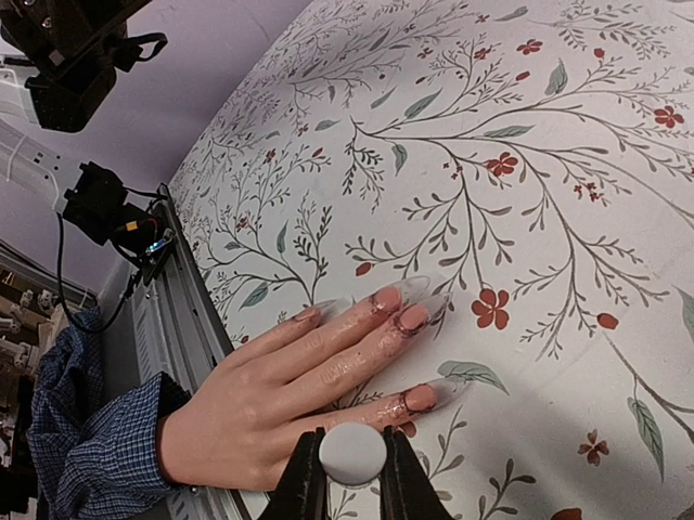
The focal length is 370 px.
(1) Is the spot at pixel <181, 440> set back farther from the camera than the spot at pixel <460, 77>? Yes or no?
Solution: no
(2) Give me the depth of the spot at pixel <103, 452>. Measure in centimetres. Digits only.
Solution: 21.0
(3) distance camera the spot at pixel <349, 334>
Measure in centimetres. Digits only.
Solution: 16.0
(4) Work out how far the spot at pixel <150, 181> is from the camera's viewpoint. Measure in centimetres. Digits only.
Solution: 65.3
